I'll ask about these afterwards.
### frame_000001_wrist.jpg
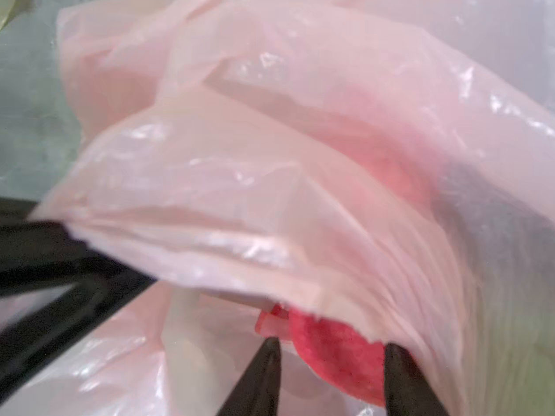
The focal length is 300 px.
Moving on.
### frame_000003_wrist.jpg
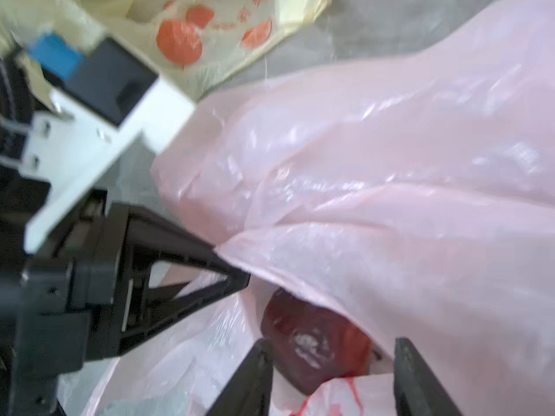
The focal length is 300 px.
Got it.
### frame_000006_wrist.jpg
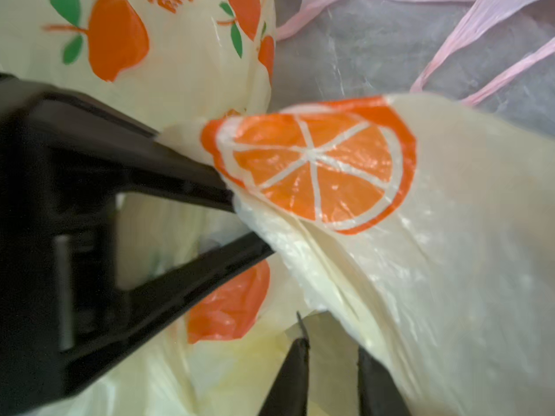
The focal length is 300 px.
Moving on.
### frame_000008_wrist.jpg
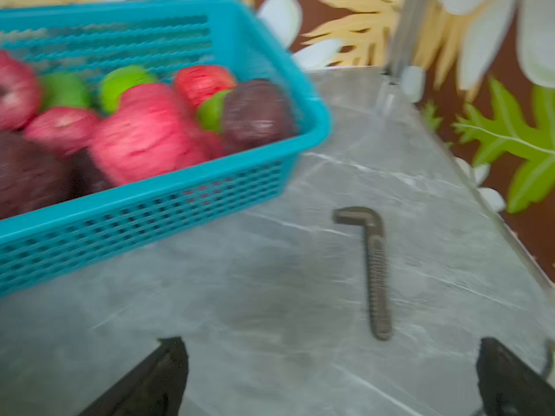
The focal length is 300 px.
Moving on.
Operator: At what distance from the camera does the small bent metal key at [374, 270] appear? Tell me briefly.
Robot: Somewhere near 27.5cm.
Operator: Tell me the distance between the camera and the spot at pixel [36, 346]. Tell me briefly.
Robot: Close to 26.1cm.
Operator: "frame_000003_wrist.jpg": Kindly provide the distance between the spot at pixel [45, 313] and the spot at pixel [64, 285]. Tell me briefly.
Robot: Somewhere around 1.3cm.
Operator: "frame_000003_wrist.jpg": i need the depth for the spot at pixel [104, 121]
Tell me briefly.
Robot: Somewhere near 14.6cm.
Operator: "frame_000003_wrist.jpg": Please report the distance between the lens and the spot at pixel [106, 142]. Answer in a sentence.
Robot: Its depth is about 15.0cm.
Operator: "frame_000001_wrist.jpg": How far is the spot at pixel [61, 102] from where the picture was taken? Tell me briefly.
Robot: 24.3cm, roughly.
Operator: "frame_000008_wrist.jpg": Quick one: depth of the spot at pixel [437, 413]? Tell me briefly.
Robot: Around 22.2cm.
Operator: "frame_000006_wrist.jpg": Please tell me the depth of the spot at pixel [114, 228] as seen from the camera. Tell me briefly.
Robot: 7.9cm from the camera.
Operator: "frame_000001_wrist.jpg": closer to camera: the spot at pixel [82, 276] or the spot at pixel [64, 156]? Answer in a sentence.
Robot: The spot at pixel [82, 276] sits closer.
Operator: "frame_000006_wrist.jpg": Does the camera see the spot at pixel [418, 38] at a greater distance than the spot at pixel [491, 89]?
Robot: yes
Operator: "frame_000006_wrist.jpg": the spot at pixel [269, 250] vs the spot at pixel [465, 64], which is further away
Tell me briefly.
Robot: the spot at pixel [465, 64]
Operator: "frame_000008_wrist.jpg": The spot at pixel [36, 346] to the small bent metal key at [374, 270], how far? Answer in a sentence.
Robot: My estimate is 27.0cm.
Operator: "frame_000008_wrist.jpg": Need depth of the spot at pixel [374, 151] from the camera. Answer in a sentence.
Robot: The camera is 37.6cm from the spot at pixel [374, 151].
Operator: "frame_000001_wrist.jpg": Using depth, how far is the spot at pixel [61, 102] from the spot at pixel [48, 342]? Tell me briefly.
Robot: Straight line: 22.4cm.
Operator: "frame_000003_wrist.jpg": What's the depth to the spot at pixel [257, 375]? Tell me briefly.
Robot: About 8.3cm from the camera.
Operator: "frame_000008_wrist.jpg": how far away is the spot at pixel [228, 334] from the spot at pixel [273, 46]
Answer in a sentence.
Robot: That's roughly 26.3cm.
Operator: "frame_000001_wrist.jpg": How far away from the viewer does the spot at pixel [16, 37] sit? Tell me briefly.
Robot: Depth: 26.5cm.
